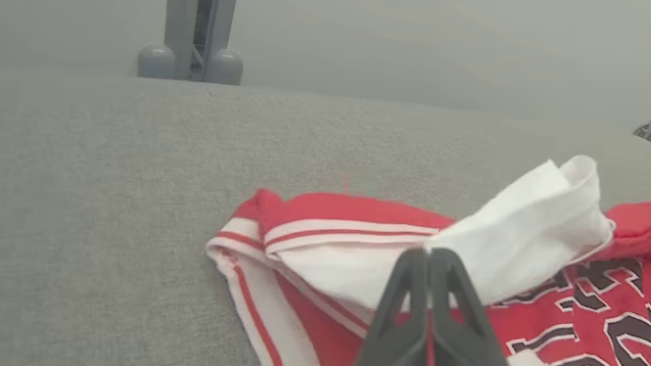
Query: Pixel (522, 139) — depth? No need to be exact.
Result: 49 centimeters.
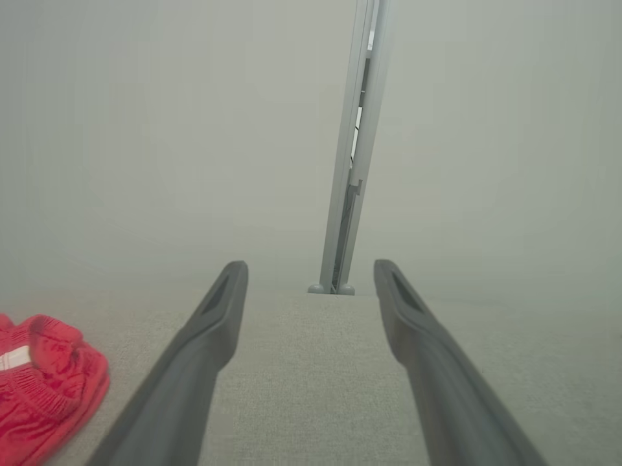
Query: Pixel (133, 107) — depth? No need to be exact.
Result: 62 centimeters.
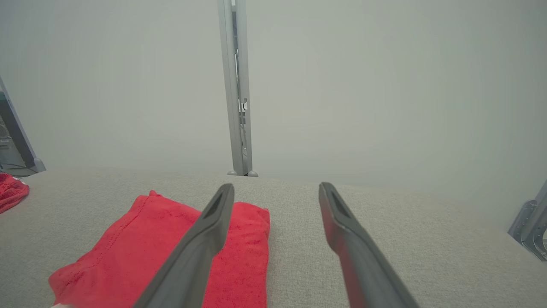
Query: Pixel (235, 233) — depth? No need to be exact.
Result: 25 centimeters.
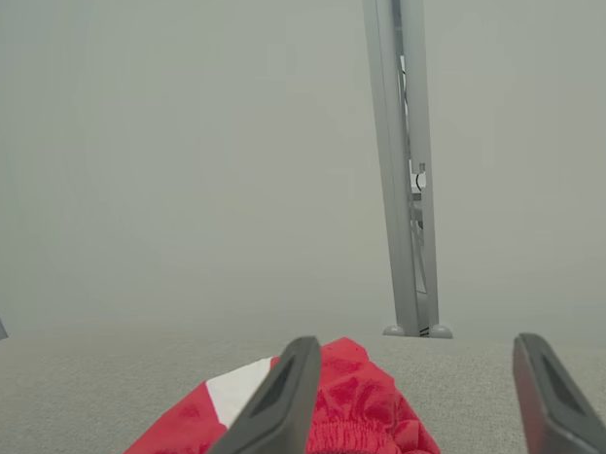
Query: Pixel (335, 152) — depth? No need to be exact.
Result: 75 centimeters.
